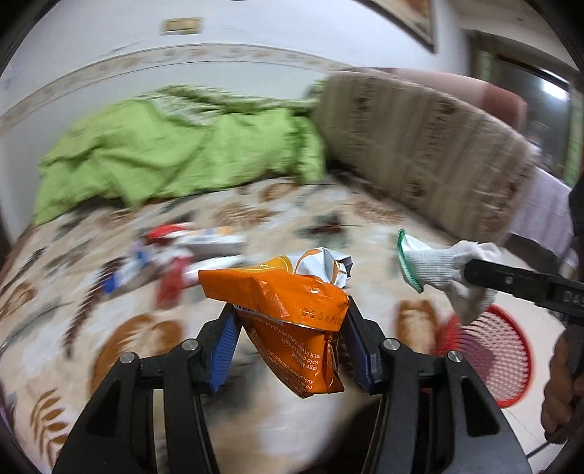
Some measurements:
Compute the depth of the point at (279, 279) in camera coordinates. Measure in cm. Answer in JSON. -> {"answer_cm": 8.8}
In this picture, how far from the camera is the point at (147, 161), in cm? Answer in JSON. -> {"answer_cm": 48.9}
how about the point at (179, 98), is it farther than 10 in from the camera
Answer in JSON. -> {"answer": true}
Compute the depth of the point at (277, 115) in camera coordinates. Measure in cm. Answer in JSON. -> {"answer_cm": 73.7}
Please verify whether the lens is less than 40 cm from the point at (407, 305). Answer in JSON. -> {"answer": true}
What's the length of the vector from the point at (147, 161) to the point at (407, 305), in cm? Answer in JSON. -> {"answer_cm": 67.6}
